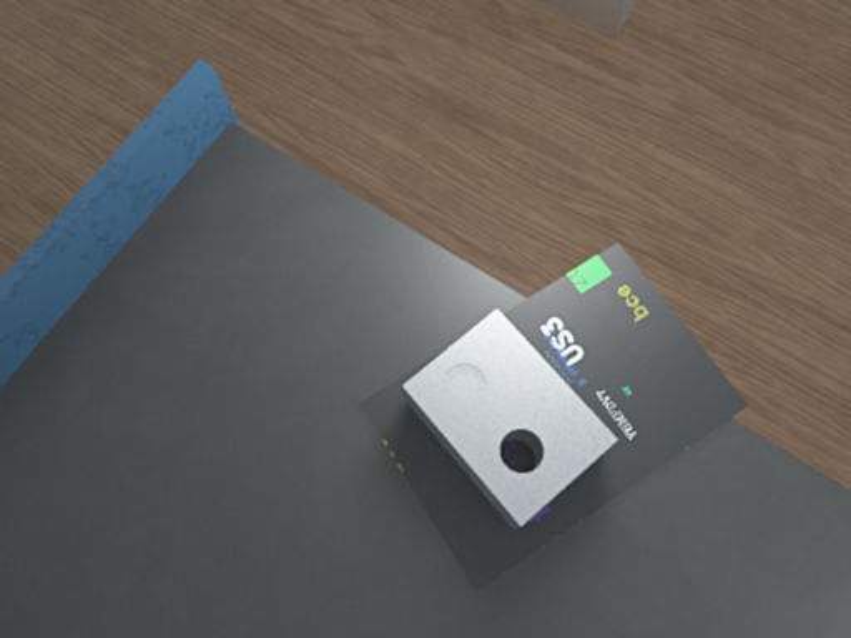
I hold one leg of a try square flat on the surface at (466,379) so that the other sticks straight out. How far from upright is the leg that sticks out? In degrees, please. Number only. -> 0
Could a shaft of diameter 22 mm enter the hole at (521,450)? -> yes
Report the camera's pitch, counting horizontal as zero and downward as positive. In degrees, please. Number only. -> 71
